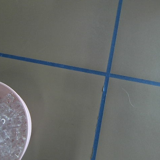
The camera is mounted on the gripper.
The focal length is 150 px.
Operator: What's the 3D distance the spot at pixel (x=153, y=66) to the spot at pixel (x=117, y=144)? Roughly is fine. Tell me briefly.
Robot: Straight line: 219mm.
Operator: What's the depth of the spot at pixel (x=117, y=144) in this frame? Roughly is fine. Tell me briefly.
Robot: About 364mm.
Operator: How far is the spot at pixel (x=27, y=5) from where the picture was taken? Roughly is fine. Tell me briefly.
Robot: Depth: 449mm.
Operator: How far into the scene is the spot at pixel (x=92, y=138), counting from the camera? Roughly is fine. Tell me briefly.
Robot: 368mm, roughly.
Operator: Please compute the straight-line distance between the spot at pixel (x=121, y=31) and the spot at pixel (x=25, y=47). Roughly is fine. Tell me briefly.
Robot: 265mm or so.
Operator: Estimate the camera's range to the spot at pixel (x=4, y=82). Roughly is fine. Answer in a sentence.
Robot: I'd say 403mm.
